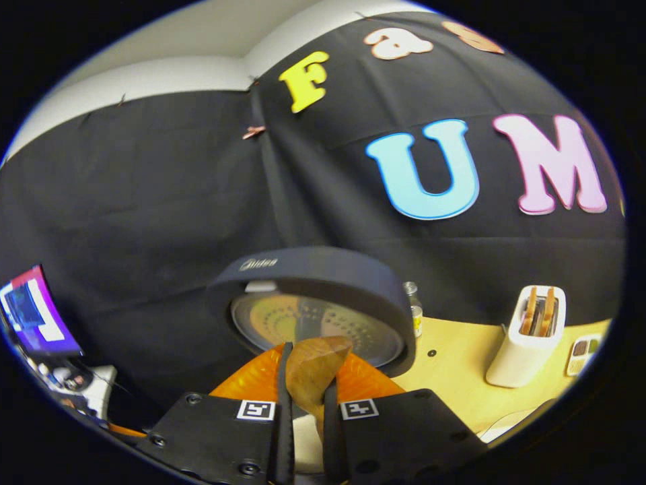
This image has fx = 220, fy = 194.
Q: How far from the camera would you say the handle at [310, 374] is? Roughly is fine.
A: 3 in.
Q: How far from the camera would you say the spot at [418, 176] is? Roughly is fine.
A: 23 in.
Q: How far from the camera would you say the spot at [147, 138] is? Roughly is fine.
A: 24 in.
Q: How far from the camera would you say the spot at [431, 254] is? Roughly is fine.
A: 25 in.
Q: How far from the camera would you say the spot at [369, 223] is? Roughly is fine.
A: 28 in.
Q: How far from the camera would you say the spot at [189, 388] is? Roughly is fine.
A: 27 in.
